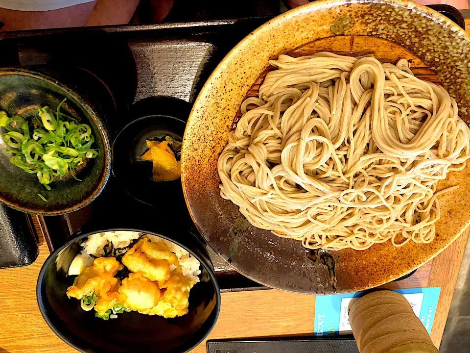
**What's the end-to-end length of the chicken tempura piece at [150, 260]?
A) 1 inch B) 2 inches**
B) 2 inches

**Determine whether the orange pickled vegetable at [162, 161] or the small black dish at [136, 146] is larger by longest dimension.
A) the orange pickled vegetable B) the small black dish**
B) the small black dish

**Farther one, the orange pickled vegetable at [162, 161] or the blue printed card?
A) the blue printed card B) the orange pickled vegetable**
A) the blue printed card

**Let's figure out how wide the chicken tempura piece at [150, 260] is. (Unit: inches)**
1 inch

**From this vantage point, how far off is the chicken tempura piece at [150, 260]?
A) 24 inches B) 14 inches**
B) 14 inches

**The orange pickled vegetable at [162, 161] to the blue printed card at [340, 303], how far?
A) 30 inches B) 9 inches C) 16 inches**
B) 9 inches

